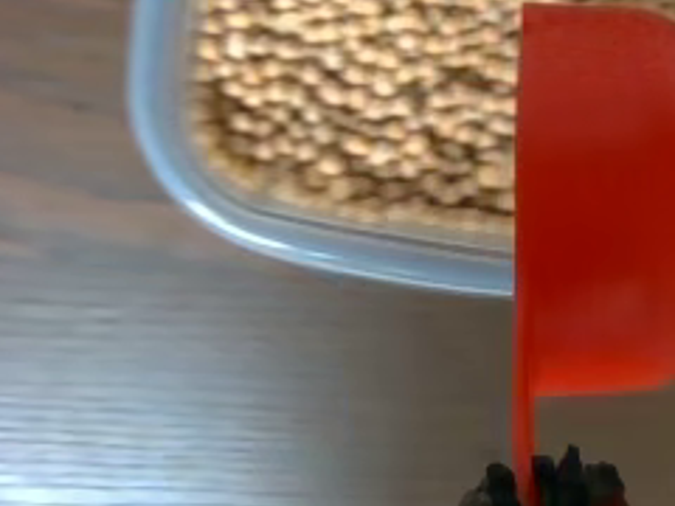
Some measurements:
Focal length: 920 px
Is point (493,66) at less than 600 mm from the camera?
yes

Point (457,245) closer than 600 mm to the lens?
yes

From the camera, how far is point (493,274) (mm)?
The depth of point (493,274) is 242 mm.

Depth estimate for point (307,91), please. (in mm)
Point (307,91) is at a depth of 252 mm.

